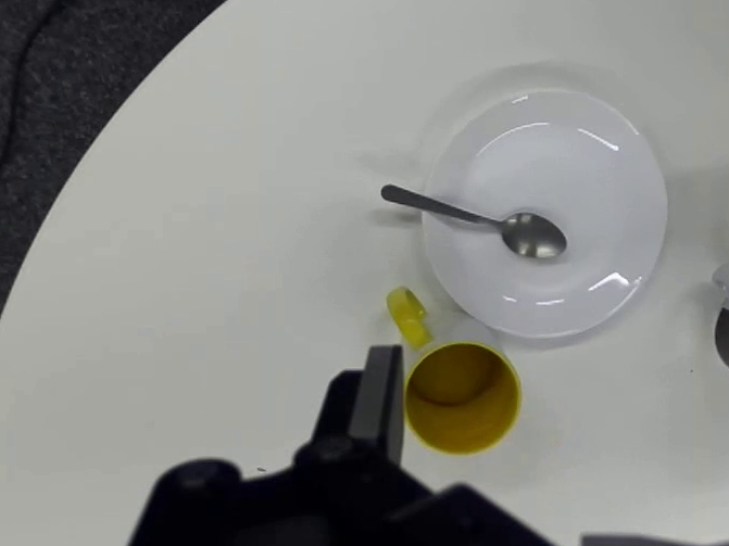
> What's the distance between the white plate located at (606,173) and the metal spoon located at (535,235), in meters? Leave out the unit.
0.073
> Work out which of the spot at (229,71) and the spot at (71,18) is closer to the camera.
spot at (229,71)
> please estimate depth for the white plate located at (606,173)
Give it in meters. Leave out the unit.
0.556
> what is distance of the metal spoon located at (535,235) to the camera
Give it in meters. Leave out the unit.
0.564
